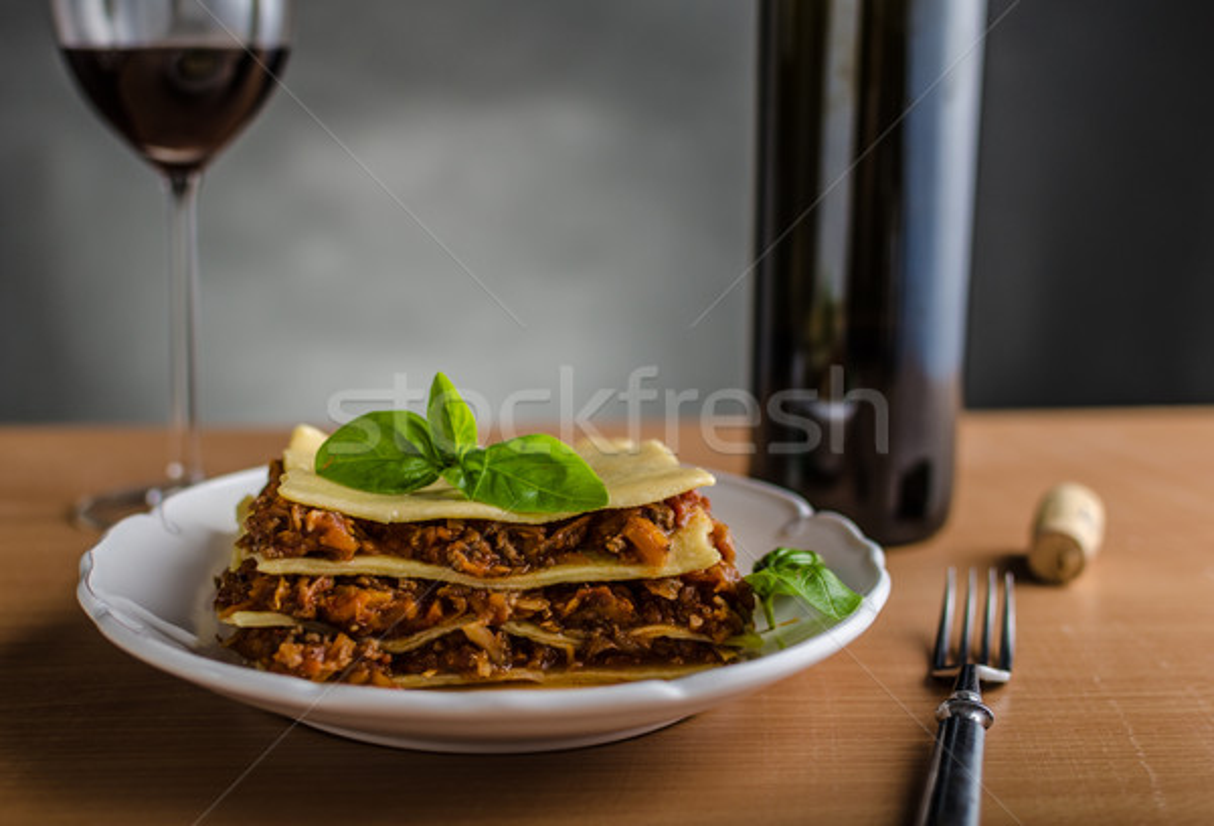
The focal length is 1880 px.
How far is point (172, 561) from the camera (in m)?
0.564
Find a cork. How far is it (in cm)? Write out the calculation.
Pixel: (1065, 533)
Endpoints: (1049, 582), (1081, 484)
Span in pixels = √((1081 − 1049)² + (582 − 484)²) = 103 px
True span ≈ 3.5 cm
Distance = focal length × true span ÷ span in pixels = 1880 × 3.5 ÷ 103 = 63.9 cm
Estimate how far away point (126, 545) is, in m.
0.558
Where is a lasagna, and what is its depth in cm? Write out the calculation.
Pixel: (482, 582)
Endpoints: (219, 582), (745, 582)
Span in pixels = 745 − 219 = 526 px
True span ≈ 14.1 cm
Distance = focal length × true span ÷ span in pixels = 1880 × 14.1 ÷ 526 = 50.4 cm
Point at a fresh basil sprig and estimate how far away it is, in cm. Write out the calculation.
Pixel: (458, 458)
Endpoints: (328, 438), (605, 486)
Span in pixels = √((605 − 328)² + (486 − 438)²) = 281 px
True span ≈ 7.7 cm
Distance = focal length × true span ÷ span in pixels = 1880 × 7.7 ÷ 281 = 51.5 cm
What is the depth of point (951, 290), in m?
0.674
